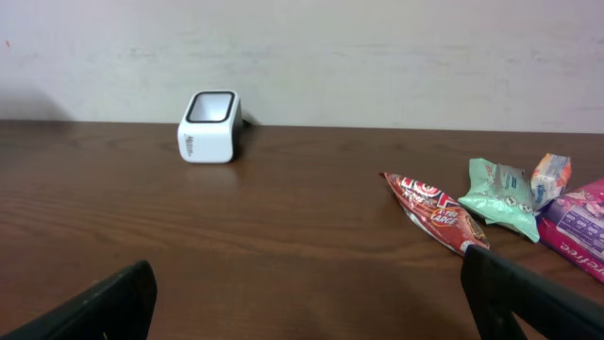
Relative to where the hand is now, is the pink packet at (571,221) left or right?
Right, that's it.
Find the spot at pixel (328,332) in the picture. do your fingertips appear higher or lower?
In the picture, the fingertips appear higher than the spot at pixel (328,332).
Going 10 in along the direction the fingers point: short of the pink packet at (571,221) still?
no
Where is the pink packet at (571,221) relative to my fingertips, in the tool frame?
It's 10.4 in to the right, 3.9 in down and 7.0 in forward.
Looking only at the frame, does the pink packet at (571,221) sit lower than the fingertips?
No.
